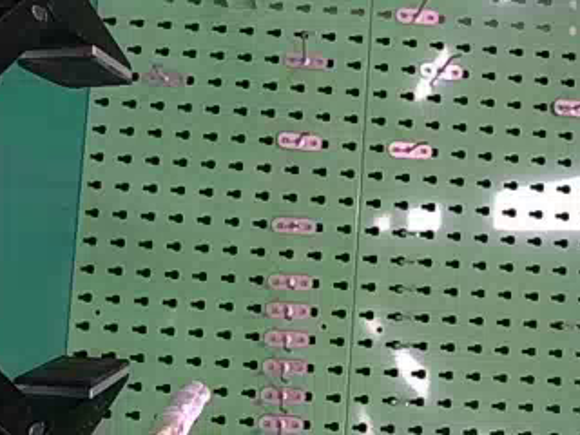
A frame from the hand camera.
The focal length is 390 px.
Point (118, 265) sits seventy-one centimetres from the camera.
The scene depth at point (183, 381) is seventy centimetres.
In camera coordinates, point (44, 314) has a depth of sixty-four centimetres.
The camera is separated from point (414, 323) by sixty-eight centimetres.
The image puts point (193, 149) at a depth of seventy-one centimetres.
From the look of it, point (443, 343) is sixty-eight centimetres from the camera.
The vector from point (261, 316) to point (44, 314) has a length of thirty-four centimetres.
